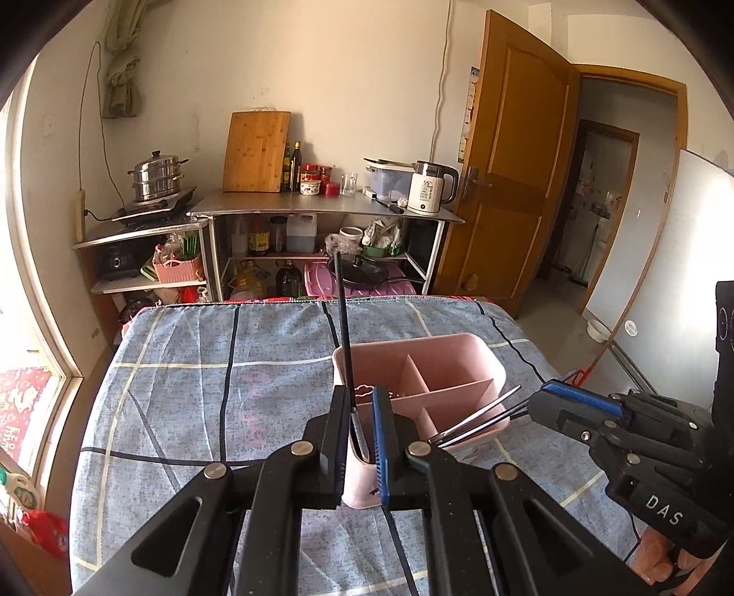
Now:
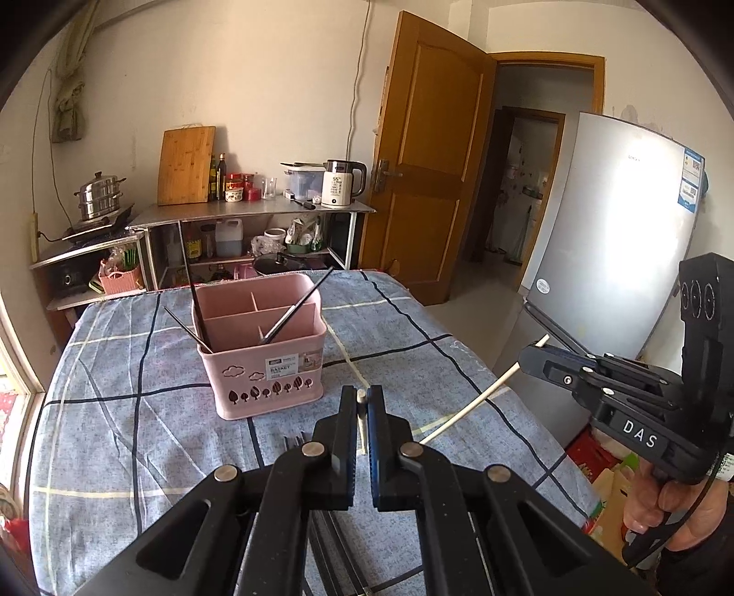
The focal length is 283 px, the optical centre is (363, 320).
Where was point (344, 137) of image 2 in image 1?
[428, 137]
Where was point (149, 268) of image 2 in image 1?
[211, 259]
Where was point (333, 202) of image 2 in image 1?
[421, 207]
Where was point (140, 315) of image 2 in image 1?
[211, 336]
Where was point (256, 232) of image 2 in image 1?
[330, 229]
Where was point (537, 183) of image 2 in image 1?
[605, 201]
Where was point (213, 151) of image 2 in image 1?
[288, 138]
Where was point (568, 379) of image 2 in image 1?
moved
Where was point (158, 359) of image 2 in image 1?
[248, 413]
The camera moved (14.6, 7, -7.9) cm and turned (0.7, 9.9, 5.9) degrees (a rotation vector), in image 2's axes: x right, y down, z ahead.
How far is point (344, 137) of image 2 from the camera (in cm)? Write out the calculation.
In image 1: (428, 137)
Lens distortion: too large to triangulate
Depth ≈ 148.7 cm
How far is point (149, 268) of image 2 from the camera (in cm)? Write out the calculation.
In image 1: (211, 259)
Lens distortion: too large to triangulate
Depth ≈ 101.6 cm
